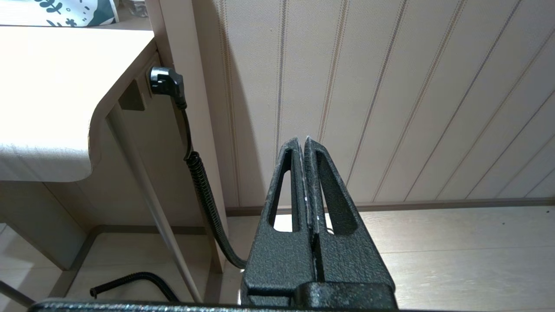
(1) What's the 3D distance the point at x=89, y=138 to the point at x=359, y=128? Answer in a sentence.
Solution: My estimate is 65.1 cm.
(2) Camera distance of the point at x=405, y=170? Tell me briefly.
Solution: Depth: 91.7 cm.
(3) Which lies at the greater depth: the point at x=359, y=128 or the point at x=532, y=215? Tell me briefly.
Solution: The point at x=532, y=215, I'd say.
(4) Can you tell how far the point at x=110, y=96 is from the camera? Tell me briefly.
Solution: 27.3 cm.
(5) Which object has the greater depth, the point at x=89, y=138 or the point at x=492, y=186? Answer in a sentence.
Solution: The point at x=492, y=186 is the more distant one.
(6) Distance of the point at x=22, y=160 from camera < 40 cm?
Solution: Yes.
